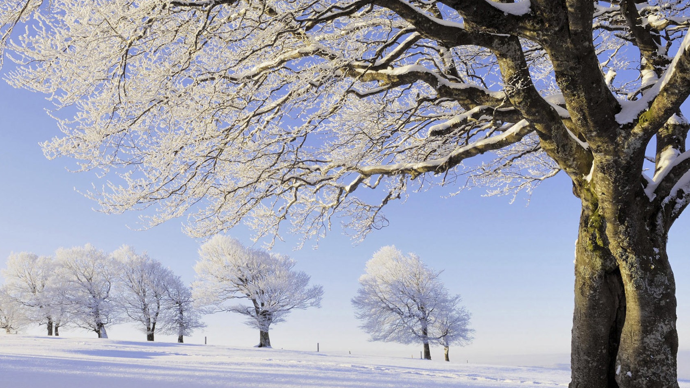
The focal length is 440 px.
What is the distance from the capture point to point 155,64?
16.8 feet

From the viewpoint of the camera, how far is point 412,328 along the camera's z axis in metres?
26.5

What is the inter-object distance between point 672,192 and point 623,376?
92.6 inches

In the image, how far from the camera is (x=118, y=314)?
3057 cm

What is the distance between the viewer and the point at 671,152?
5.86 meters

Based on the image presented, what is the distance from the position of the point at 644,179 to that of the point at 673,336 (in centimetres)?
185

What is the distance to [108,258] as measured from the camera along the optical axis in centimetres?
3136

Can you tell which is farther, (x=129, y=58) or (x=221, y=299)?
(x=221, y=299)

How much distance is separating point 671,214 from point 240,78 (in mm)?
5699

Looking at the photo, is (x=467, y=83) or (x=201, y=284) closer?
(x=467, y=83)

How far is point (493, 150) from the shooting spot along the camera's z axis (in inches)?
249

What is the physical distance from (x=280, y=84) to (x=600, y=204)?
177 inches

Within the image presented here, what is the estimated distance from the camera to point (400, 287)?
26.7 metres

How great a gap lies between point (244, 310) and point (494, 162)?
73.3ft

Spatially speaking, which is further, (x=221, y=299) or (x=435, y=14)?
(x=221, y=299)

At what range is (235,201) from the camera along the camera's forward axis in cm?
757

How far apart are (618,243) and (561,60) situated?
2.30 m

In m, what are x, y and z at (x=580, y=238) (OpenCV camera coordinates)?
(3.06, 0.58, 5.69)

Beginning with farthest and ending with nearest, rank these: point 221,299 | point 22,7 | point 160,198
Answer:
point 221,299, point 160,198, point 22,7

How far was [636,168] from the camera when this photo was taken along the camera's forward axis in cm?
483

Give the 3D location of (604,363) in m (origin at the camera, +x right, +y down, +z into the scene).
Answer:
(3.17, 2.07, 5.37)

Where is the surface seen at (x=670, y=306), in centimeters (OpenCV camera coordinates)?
(372, 129, 501)

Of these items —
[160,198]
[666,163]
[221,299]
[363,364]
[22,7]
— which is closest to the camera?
[22,7]
